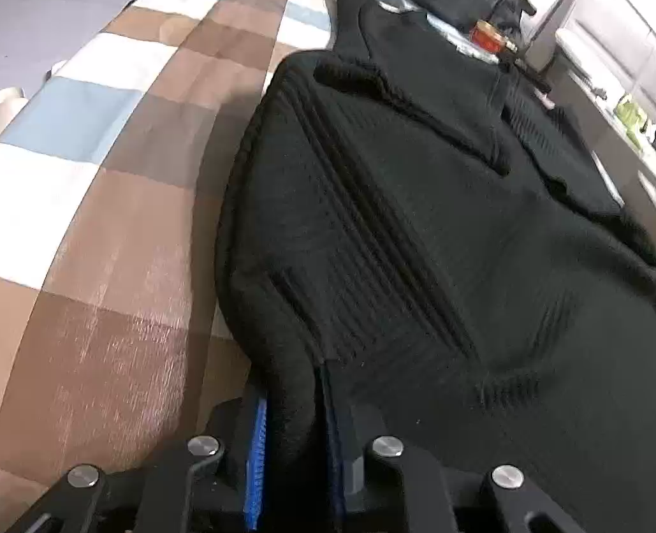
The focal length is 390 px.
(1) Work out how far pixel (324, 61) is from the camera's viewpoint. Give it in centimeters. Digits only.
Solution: 25.1
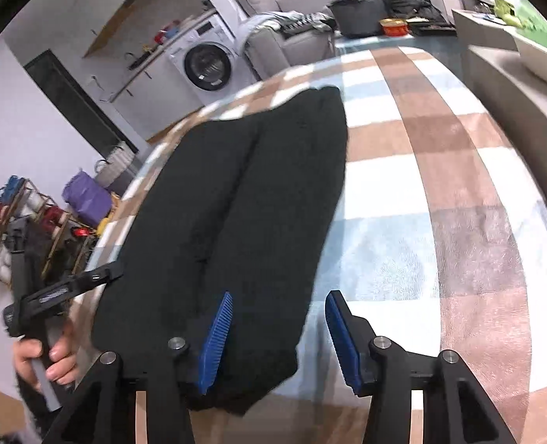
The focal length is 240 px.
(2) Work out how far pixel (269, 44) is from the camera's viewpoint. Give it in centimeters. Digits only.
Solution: 171.8
